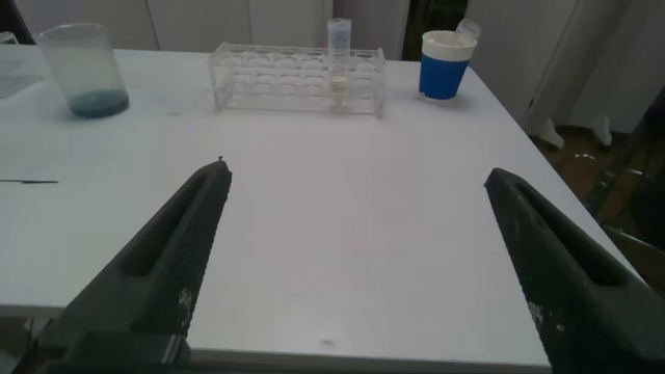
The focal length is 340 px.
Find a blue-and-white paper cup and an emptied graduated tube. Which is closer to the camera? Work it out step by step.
Blue-and-white paper cup: pixel (447, 52), depth ≈ 46.8 cm
Emptied graduated tube: pixel (338, 24), depth ≈ 42.5 cm
Depths: 42.5 < 46.8
Closer: emptied graduated tube
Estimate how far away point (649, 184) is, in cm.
123.8
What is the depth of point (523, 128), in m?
1.598
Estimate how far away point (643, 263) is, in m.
1.094
